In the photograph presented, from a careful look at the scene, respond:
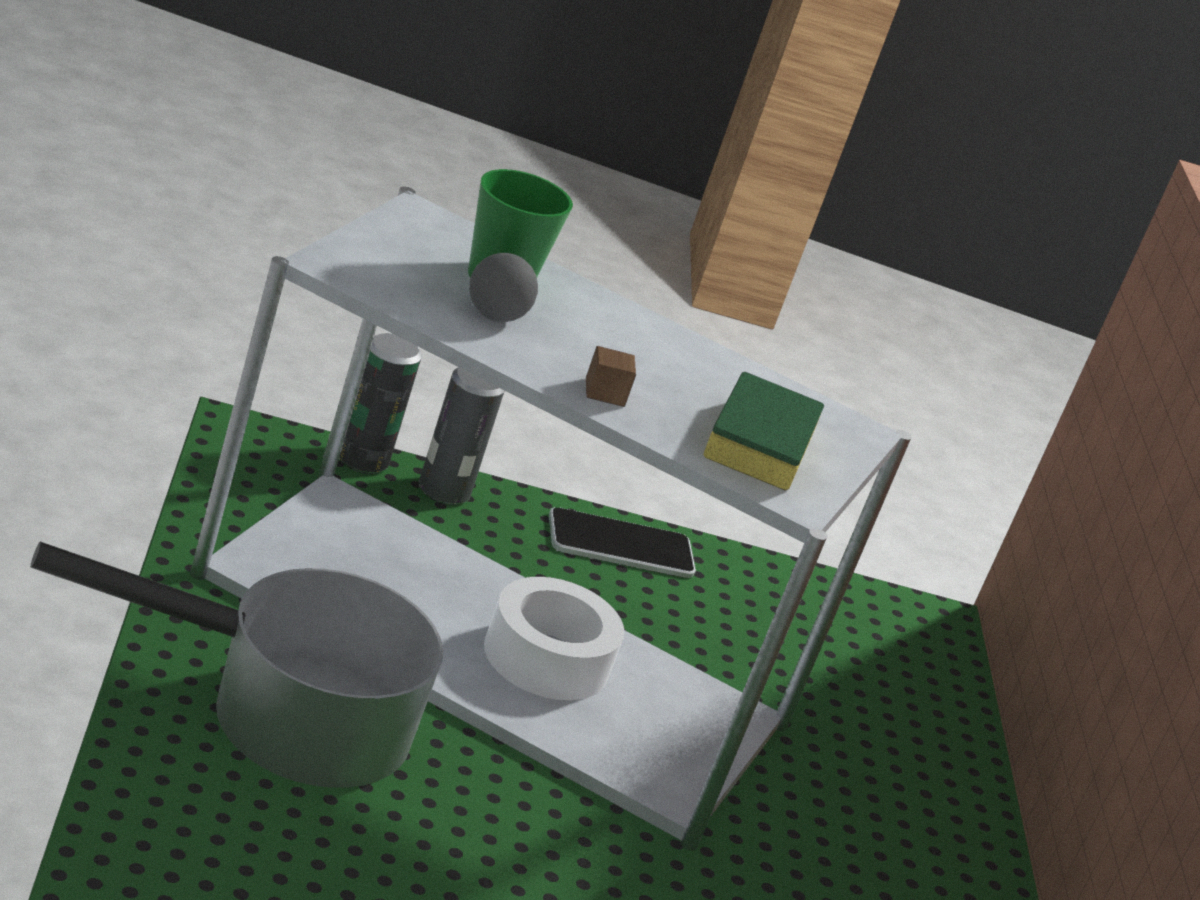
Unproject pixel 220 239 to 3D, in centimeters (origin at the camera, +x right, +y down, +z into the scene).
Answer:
(-68.3, -37.9, 428.6)

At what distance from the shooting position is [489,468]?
12.773 ft

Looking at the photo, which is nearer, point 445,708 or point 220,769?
point 220,769

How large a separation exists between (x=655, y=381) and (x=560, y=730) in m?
0.318

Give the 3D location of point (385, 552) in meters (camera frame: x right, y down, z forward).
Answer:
(-0.198, 0.094, 2.195)

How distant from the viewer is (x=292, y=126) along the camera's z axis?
4785 millimetres

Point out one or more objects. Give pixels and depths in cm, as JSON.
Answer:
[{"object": "cube", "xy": [610, 376], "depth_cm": 189.4}, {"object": "sponge", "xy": [763, 430], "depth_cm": 188.2}]

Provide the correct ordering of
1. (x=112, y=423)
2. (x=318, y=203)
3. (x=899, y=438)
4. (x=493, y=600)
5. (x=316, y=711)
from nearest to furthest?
1. (x=316, y=711)
2. (x=899, y=438)
3. (x=493, y=600)
4. (x=112, y=423)
5. (x=318, y=203)

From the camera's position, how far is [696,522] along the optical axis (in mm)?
3945

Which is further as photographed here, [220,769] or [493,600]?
[493,600]

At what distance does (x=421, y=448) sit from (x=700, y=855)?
1.969m

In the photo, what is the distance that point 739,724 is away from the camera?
1915 mm

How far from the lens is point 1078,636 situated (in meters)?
2.145

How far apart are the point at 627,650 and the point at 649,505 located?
177.1 cm

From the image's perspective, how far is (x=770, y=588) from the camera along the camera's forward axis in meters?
2.369

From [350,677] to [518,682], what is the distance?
149mm

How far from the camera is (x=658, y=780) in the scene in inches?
79.79

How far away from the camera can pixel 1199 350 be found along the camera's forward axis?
80.42 inches
